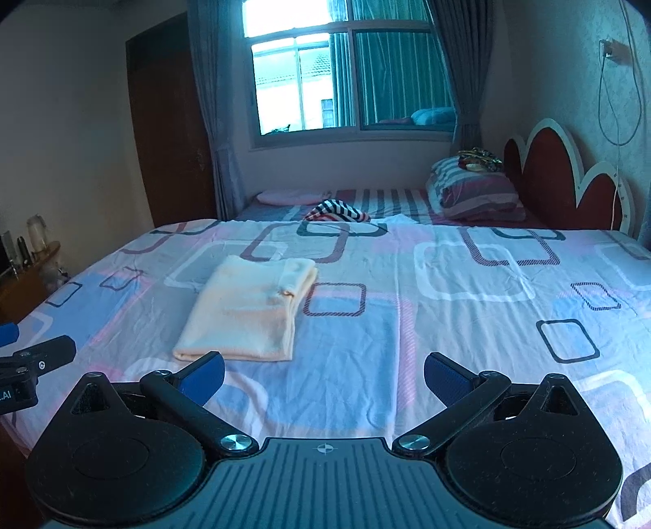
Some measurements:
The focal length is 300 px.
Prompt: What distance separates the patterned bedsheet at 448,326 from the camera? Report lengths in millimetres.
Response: 451 millimetres.

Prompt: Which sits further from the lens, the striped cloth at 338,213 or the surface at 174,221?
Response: The surface at 174,221.

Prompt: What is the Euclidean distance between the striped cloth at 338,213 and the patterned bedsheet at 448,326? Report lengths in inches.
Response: 37.4 inches.

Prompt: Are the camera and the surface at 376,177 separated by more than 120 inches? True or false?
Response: False.

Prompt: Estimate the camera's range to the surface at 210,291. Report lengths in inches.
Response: 20.6 inches.

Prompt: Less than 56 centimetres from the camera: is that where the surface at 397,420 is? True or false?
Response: True.

